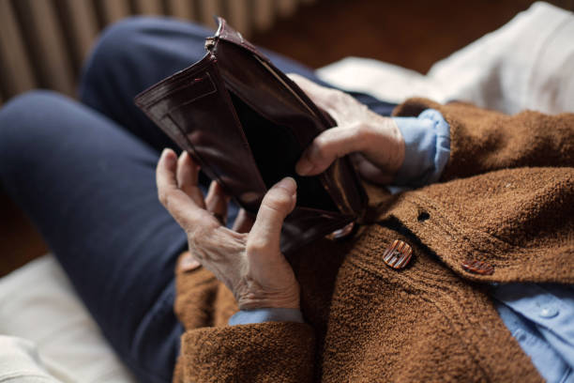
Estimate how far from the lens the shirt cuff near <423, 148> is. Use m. I'd say 0.431 m.
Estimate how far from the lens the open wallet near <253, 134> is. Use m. I'd say 0.388 m.
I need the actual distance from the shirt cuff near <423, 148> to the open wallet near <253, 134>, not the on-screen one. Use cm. They're about 12.3 cm apart.
